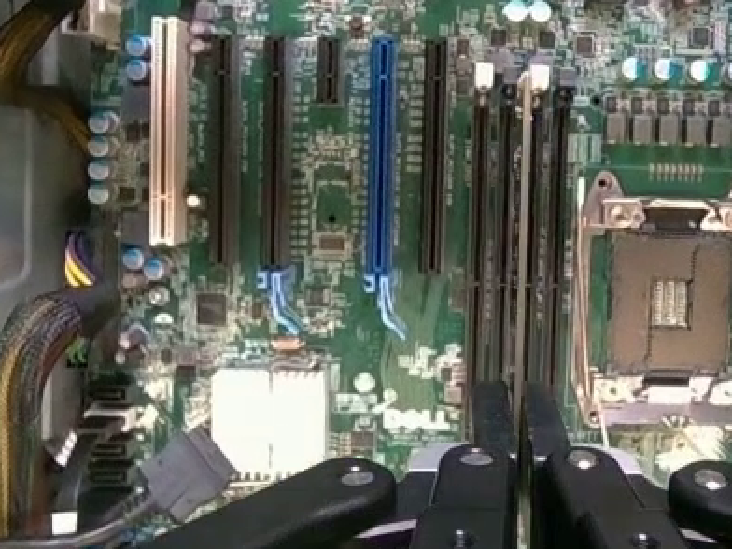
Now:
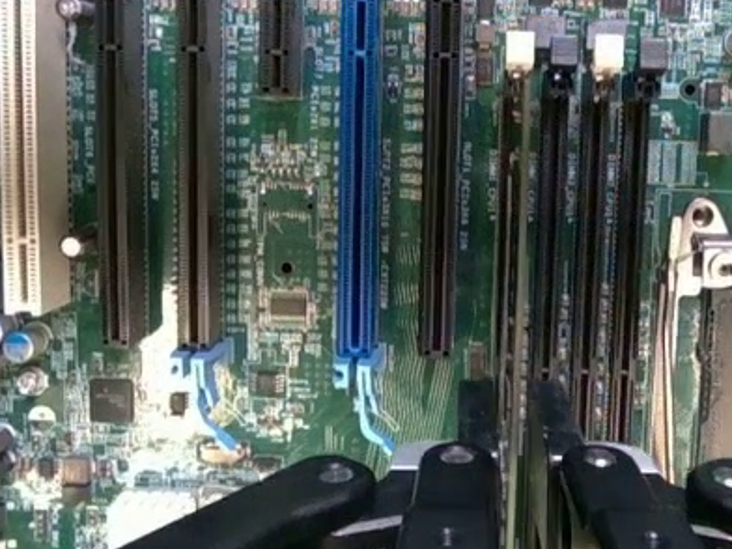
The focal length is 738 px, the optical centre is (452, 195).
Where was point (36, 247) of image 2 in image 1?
[171, 201]
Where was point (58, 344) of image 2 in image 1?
[176, 270]
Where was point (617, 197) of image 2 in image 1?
[548, 170]
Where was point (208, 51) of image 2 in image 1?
[284, 75]
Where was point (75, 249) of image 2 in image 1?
[195, 202]
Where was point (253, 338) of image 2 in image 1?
[308, 266]
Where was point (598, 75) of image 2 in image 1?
[534, 91]
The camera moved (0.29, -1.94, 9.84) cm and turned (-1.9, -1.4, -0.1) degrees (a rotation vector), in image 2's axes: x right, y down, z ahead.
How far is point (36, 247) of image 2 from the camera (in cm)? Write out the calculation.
In image 1: (171, 201)
Lens distortion: small
Corrected for the turn = (171, 201) rotated by (1.9, 1.4, 0.1) degrees = (191, 176)
Disparity in x = 191 − 36 = 155 px
Pixels from centre = 191 − 452 = -261 px
Depth = (focal length × move right − pixels from centre × move ahead) / disparity = (738 × 0.29 − (-261) × 9.84) / 155 = (214.02 − (-2568.24)) / 155 = 2782.26 / 155 = 18.0 cm
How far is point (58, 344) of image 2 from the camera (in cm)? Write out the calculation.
In image 1: (176, 270)
Lens distortion: small
Corrected for the turn = (176, 270) rotated by (1.9, 1.4, 0.1) degrees = (197, 244)
Disparity in x = 197 − 58 = 139 px
Pixels from centre = 197 − 452 = -255 px
Depth = (focal length × move right − pixels from centre × move ahead) / disparity = (738 × 0.29 − (-255) × 9.84) / 139 = (214.02 − (-2509.2)) / 139 = 2723.22 / 139 = 19.6 cm
